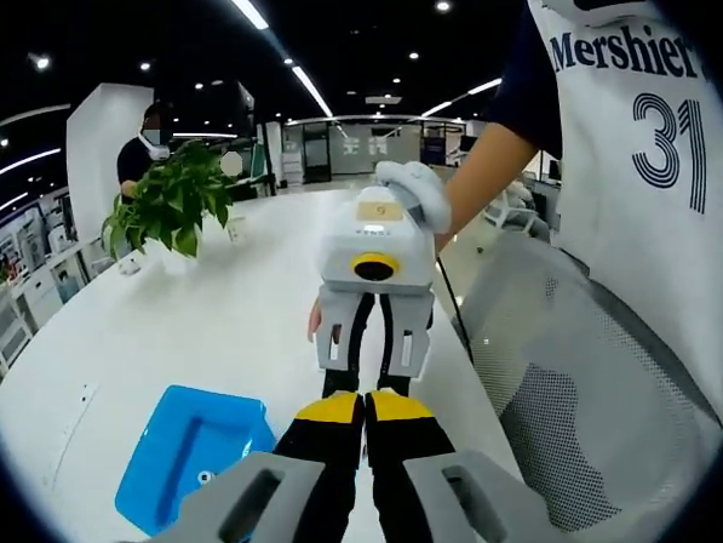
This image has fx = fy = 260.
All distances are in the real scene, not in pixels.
Please compute the straight-line distance between the spot at (179, 190) and the spot at (413, 239). Answer: Around 52.5 cm.
Please compute the straight-line distance between the spot at (205, 461) and the spot at (223, 309). Answer: Around 29.9 cm.
Please compute the straight-line distance between the spot at (390, 230) and the spot at (539, 304). Answer: Around 24.0 cm.
